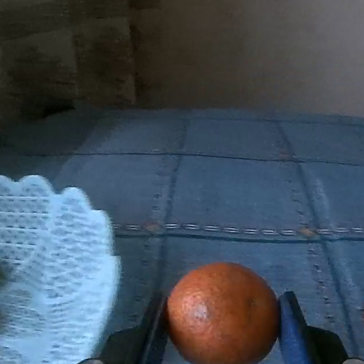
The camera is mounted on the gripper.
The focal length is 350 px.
**Work out whether the lacy blue basket located at (52, 228) or the blue checked cloth located at (281, 194) is the more distant one. Answer in JSON.**
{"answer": "blue checked cloth"}

**For this photo, is the spot at pixel (69, 78) or the spot at pixel (195, 65) closer to the camera? Answer in JSON.**
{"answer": "spot at pixel (69, 78)"}

**At what distance from the camera does the spot at pixel (68, 204) appear? (Unit: cm) Answer in JSON.**
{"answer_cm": 23.4}

**how far away is the spot at pixel (351, 141) from the camera in this shot
(Unit: cm) Answer in JSON.**
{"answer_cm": 43.2}

